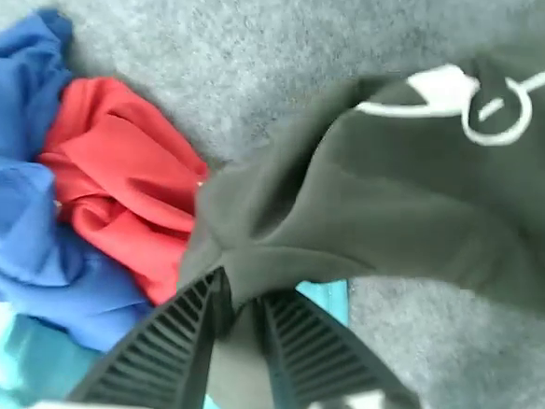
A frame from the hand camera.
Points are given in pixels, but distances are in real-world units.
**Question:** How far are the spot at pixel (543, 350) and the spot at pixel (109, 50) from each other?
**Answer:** 31.1 centimeters

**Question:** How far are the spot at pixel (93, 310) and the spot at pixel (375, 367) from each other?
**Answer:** 15.6 centimeters

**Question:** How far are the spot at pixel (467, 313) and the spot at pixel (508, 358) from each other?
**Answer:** 3.5 centimeters

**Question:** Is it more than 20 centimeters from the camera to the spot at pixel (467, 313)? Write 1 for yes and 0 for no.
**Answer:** 1

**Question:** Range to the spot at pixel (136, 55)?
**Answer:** 25.6 centimeters

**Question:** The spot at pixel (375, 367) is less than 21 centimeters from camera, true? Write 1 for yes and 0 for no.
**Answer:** 1

